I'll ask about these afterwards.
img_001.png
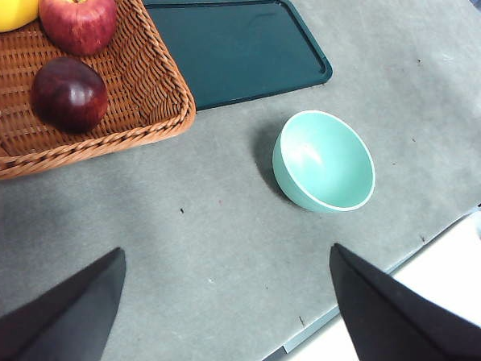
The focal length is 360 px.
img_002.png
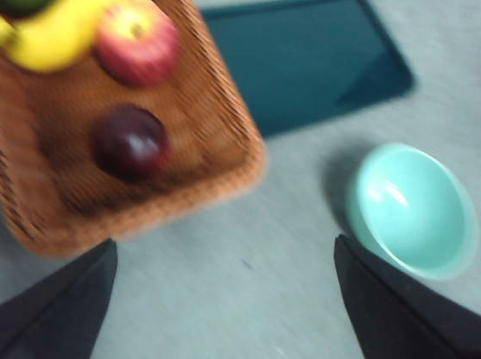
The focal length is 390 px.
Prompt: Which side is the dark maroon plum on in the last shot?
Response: Left.

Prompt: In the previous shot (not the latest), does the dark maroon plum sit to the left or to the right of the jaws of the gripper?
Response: Left.

